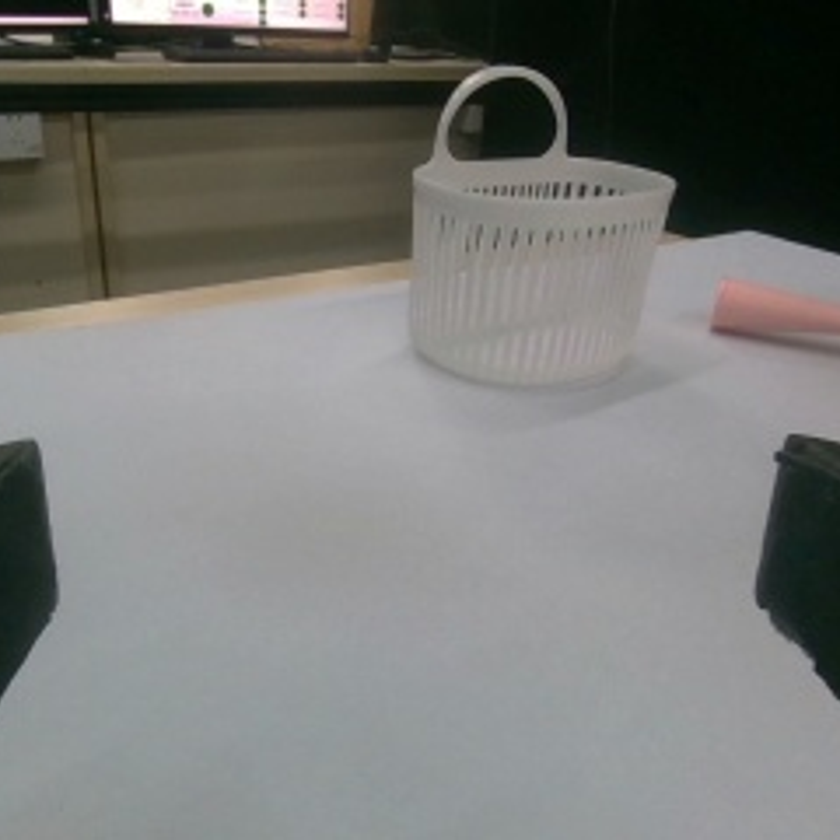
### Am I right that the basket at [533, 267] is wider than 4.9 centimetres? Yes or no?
yes

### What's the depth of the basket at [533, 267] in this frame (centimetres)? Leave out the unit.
34.3

